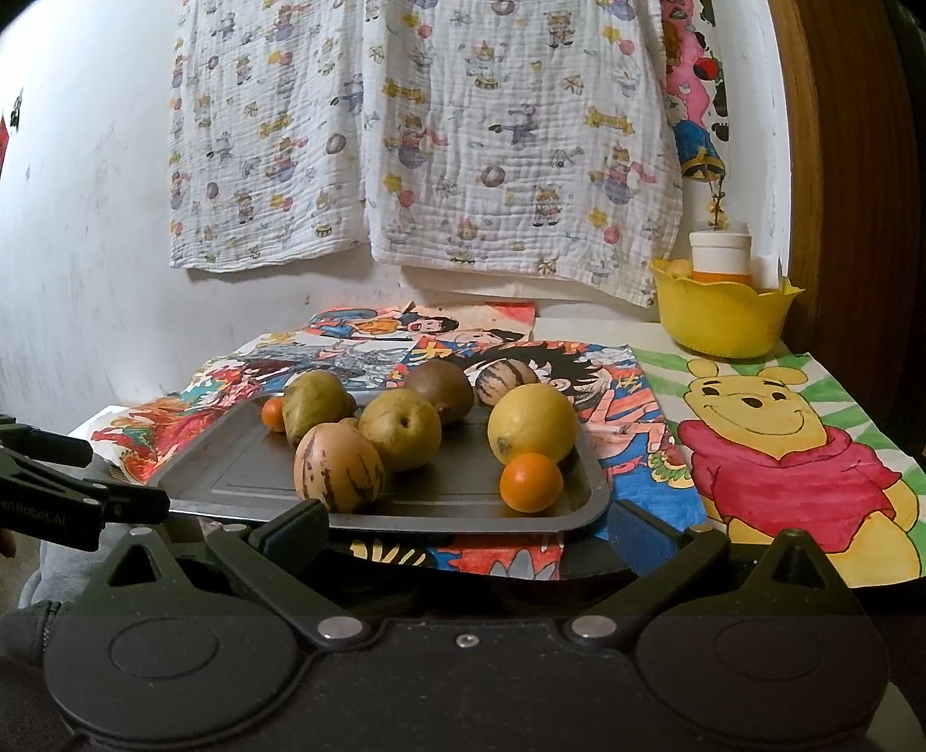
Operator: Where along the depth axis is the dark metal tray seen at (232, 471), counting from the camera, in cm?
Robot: It's roughly 28.2 cm from the lens.
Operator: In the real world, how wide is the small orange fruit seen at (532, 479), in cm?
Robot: About 3.4 cm, judging by the image.
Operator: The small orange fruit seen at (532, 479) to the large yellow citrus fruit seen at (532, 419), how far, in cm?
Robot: roughly 4.3 cm
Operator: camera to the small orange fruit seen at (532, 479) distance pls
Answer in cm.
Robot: 23.2 cm from the camera.
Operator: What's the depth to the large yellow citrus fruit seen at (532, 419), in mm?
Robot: It's 261 mm away.
